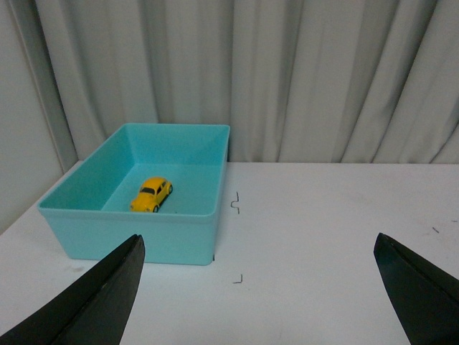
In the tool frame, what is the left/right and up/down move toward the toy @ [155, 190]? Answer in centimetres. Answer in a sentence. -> The alignment correction needed for the toy @ [155, 190] in the gripper's own frame is 13.5 centimetres to the left and 19.5 centimetres down.
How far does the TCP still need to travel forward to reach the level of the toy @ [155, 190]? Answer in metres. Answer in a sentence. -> In the pointing direction, the distance still to close between the jaws and the toy @ [155, 190] is 0.335 metres.
